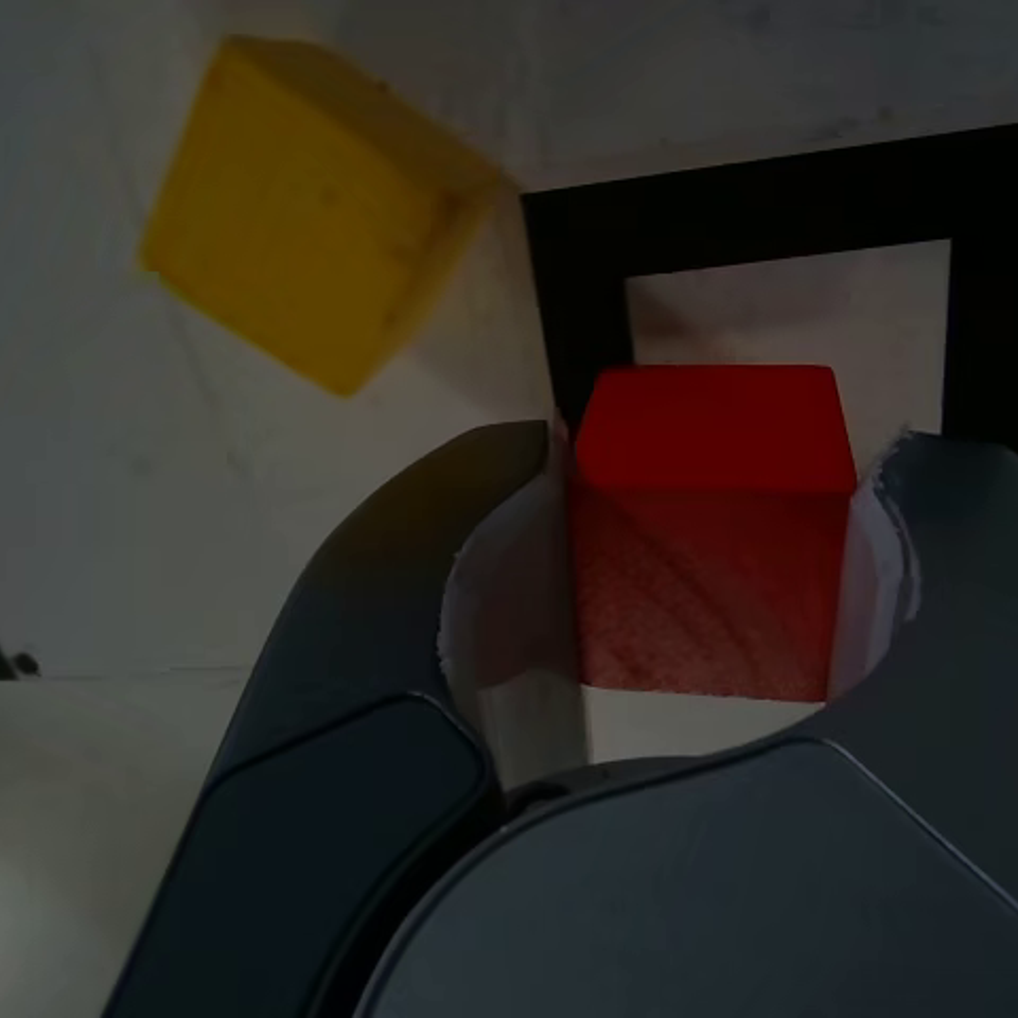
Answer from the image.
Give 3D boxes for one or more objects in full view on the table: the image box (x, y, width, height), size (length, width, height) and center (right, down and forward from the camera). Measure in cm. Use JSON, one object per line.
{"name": "yellow cube", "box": [142, 38, 361, 356], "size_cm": [4.2, 3.9, 4.1], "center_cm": [-2.8, -5.2, 14.7]}

